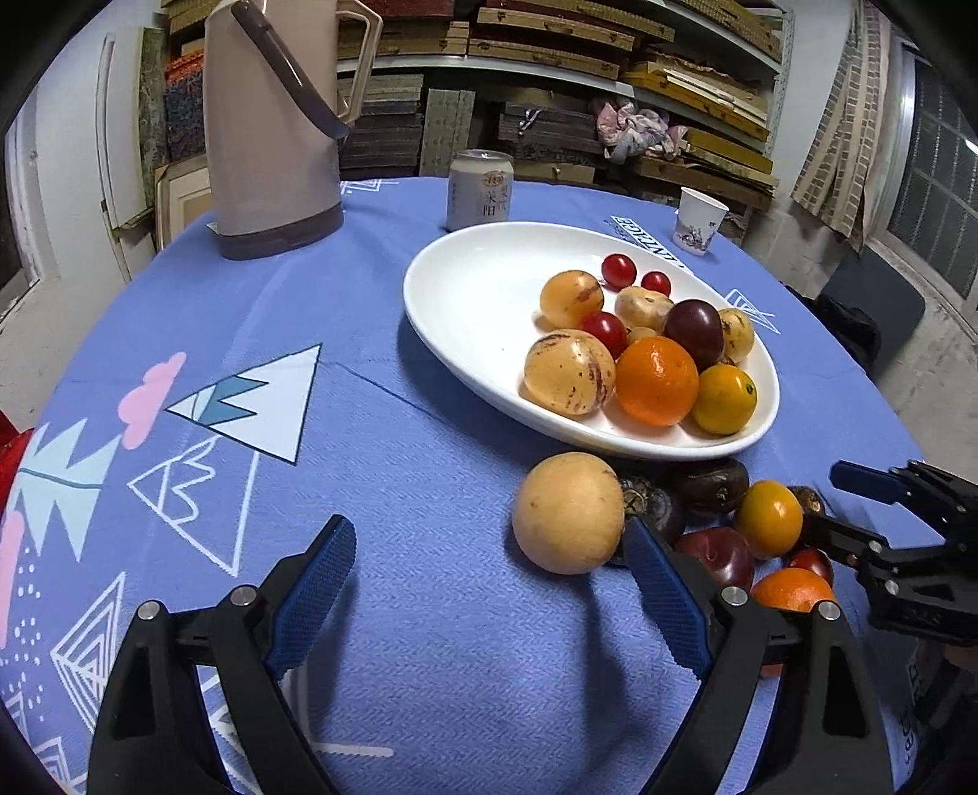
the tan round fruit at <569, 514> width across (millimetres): 40
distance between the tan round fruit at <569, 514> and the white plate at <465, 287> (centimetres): 18.7
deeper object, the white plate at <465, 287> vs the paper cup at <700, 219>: paper cup
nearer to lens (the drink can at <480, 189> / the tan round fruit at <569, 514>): tan round fruit
